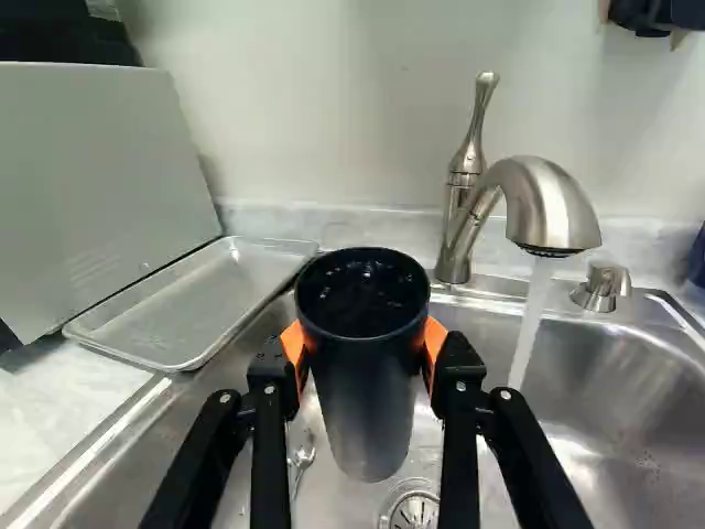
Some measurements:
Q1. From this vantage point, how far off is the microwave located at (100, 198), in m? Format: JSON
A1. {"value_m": 0.357}

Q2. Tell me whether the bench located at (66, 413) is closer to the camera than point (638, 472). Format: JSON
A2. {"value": true}

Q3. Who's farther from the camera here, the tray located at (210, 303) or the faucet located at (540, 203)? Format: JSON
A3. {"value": "tray"}

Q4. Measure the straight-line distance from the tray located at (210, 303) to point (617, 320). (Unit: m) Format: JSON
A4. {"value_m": 0.579}

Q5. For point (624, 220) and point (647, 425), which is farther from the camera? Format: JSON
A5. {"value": "point (624, 220)"}

